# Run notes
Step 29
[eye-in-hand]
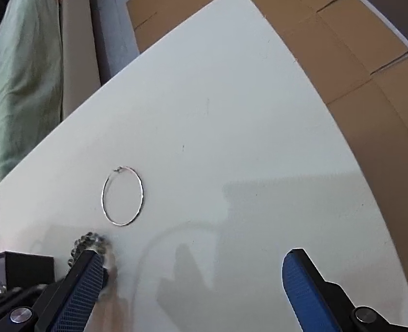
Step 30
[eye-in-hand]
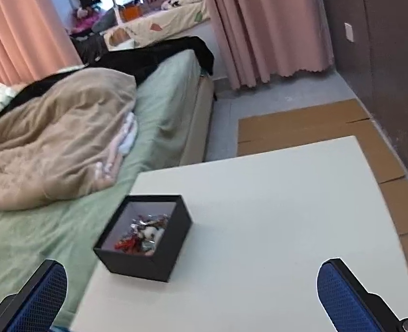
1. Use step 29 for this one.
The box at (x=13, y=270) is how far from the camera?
~23.4 cm
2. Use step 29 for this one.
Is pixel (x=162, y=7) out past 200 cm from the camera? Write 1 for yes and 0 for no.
0
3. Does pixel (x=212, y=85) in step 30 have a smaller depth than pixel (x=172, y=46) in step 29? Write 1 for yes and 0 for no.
0
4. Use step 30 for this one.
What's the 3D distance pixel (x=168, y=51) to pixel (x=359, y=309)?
~152.6 cm
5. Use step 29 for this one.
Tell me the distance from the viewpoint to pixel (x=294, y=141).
~18.4 cm
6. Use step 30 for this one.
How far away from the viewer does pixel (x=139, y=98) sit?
~108.5 cm
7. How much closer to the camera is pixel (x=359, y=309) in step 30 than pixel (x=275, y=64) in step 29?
13.1 cm
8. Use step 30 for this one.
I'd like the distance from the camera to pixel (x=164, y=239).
~38.8 cm
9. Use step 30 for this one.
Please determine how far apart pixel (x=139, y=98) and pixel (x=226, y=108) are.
~85.6 cm
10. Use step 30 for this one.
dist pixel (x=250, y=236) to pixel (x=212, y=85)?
~154.0 cm
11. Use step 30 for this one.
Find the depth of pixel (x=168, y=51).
~144.8 cm
